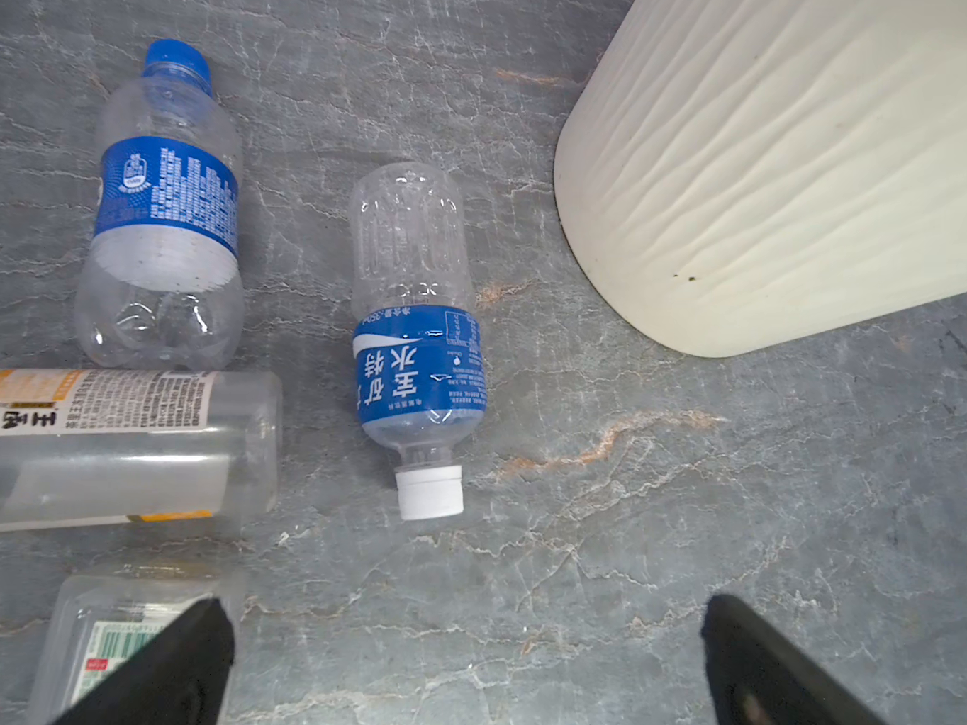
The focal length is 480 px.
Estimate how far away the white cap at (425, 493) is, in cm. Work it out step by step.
Real span: about 2.9 cm
Opposite edges: (398, 496), (462, 489)
Span in the image = sqrt((462 - 398)^2 + (496 - 489)^2) = 64 px
Depth = focal length * real span / span in the image = 480 * 2.9 / 64 = 21.8 cm
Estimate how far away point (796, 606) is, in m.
0.311
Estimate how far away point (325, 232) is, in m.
0.282
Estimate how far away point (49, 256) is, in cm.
23.5
